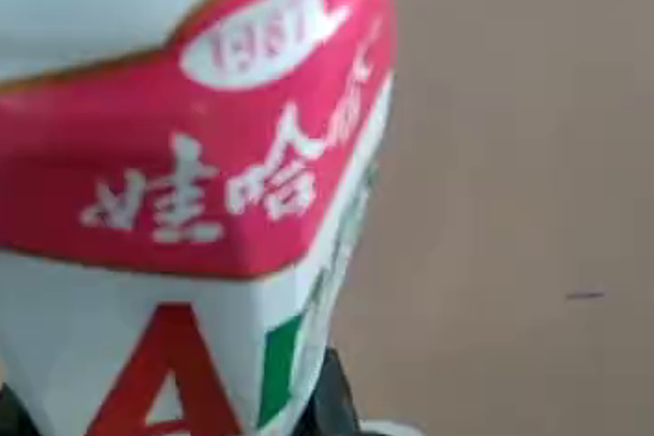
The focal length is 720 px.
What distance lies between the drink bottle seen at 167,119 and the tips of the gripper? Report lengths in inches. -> The drink bottle seen at 167,119 is 4.4 inches away.
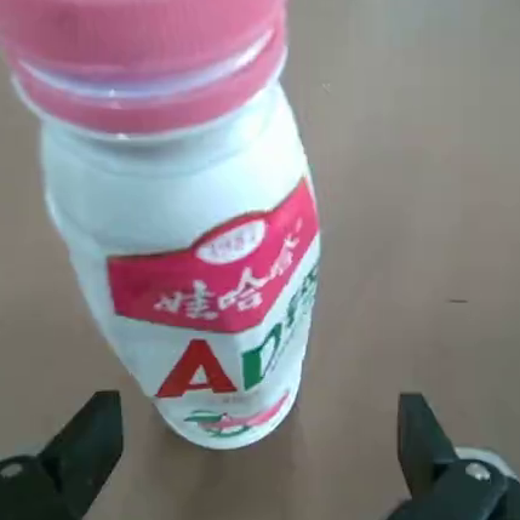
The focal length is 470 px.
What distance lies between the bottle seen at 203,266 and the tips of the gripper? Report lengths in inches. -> The bottle seen at 203,266 is 3.4 inches away.
